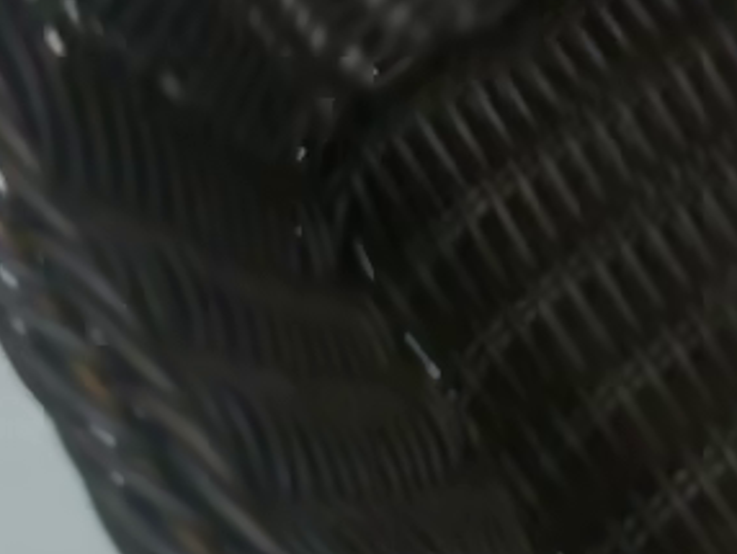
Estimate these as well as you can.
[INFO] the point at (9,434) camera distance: 29.1 cm.
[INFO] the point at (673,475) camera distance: 26.6 cm.
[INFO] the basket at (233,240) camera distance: 23.5 cm.
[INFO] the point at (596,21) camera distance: 29.5 cm.
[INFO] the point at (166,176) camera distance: 22.8 cm.
